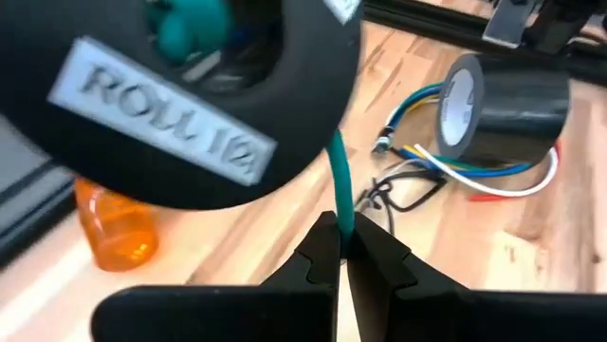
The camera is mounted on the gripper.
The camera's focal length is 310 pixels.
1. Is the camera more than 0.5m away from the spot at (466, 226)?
No.
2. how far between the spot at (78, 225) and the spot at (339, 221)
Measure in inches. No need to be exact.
Just about 12in.
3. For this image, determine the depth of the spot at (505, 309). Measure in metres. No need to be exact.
Depth: 0.03m.
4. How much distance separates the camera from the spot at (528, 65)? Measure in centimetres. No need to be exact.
Roughly 27cm from the viewpoint.
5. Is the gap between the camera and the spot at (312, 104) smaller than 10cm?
Yes.
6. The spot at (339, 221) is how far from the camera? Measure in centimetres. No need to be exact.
The camera is 9cm from the spot at (339, 221).
